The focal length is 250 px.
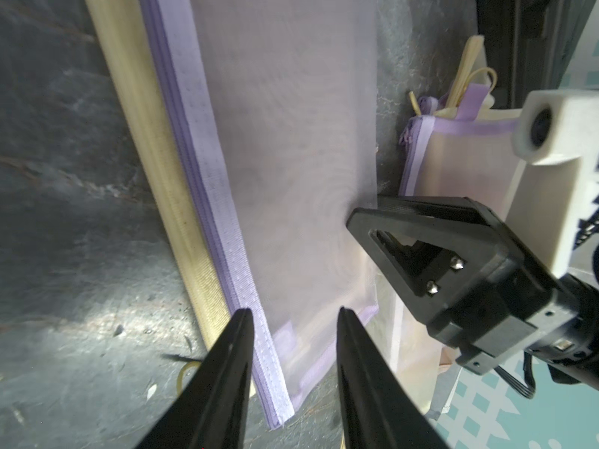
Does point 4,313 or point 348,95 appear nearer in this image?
point 4,313

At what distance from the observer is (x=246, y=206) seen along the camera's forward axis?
0.120m

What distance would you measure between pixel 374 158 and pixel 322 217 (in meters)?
0.067

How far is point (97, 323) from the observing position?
0.093 meters

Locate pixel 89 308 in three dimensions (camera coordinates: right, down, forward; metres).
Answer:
(-0.077, 0.029, 0.090)

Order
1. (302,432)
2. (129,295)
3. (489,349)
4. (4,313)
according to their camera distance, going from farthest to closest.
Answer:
(302,432) → (489,349) → (129,295) → (4,313)

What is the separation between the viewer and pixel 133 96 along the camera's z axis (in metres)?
0.080

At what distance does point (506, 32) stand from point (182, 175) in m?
0.319

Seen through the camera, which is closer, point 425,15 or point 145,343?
point 145,343

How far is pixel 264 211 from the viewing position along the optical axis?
12.6 cm

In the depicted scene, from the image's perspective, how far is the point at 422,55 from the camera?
7.75 inches

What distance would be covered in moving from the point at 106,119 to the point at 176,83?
25 millimetres

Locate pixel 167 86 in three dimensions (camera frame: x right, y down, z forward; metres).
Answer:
(-0.044, -0.043, 0.081)

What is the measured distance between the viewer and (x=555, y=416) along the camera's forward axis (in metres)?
0.596

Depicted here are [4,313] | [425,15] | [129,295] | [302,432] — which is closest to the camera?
[4,313]

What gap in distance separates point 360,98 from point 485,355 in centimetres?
15.5

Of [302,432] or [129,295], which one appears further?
[302,432]

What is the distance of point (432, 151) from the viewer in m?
0.199

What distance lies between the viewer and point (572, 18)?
23.8 centimetres

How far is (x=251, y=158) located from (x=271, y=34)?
0.049 metres

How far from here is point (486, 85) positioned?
18.2 cm

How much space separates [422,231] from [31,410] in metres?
0.181

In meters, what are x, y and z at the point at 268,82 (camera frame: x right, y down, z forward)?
(-0.014, -0.059, 0.109)
